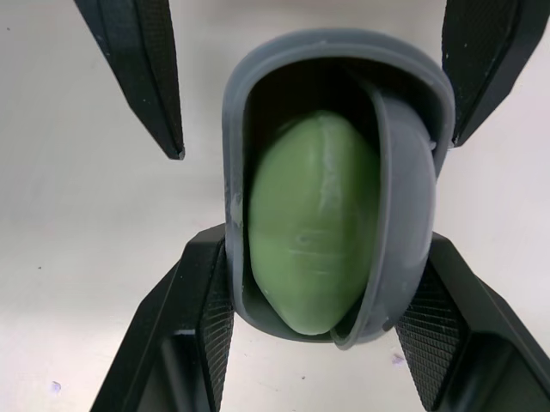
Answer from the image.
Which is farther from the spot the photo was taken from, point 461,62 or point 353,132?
point 461,62

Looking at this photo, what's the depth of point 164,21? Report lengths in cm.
7.7 cm

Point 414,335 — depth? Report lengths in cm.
7.2 cm

